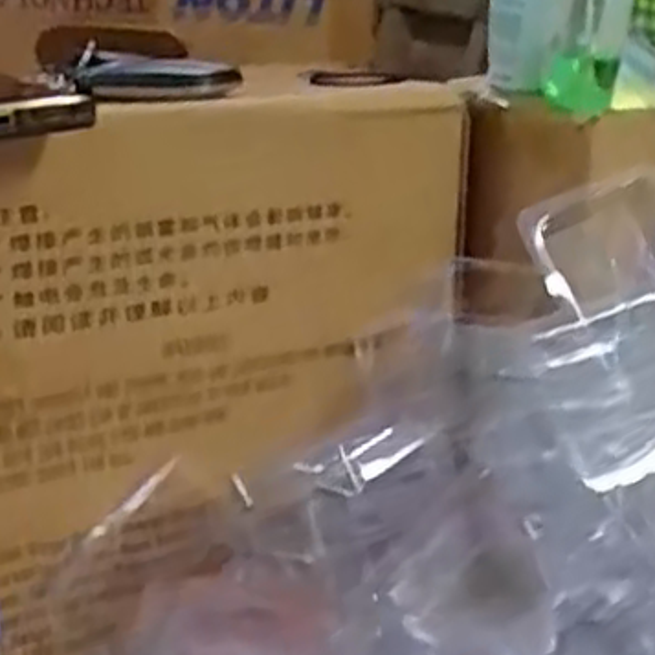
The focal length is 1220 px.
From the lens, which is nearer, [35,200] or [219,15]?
[35,200]

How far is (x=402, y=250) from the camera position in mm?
574

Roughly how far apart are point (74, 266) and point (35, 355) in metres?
0.039

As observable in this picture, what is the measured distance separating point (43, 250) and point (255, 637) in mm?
176

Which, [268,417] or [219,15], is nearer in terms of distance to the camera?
[268,417]

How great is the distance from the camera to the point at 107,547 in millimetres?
552

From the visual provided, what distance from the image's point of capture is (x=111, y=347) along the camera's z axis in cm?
52.0

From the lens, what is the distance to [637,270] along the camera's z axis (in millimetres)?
507

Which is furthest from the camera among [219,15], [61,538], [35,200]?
[219,15]

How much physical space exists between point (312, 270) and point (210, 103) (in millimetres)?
90

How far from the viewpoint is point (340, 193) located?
55.6 centimetres

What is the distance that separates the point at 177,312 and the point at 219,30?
280mm

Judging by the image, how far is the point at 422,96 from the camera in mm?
570

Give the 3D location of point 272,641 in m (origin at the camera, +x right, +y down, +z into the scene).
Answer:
(-0.022, 0.126, 0.494)

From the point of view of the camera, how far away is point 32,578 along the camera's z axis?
53.7 cm

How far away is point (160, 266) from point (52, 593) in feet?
0.492

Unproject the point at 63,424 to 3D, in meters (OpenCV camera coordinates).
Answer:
(-0.110, 0.041, 0.522)

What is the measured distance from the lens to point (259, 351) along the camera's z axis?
0.562 m

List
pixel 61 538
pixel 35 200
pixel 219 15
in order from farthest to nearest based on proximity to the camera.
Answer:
pixel 219 15 → pixel 61 538 → pixel 35 200

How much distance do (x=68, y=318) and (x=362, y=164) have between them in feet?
0.487

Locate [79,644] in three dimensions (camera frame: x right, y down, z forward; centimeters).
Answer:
(-10.9, 14.0, 55.3)

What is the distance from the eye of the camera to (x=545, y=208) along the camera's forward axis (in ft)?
1.750

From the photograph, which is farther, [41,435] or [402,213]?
[402,213]
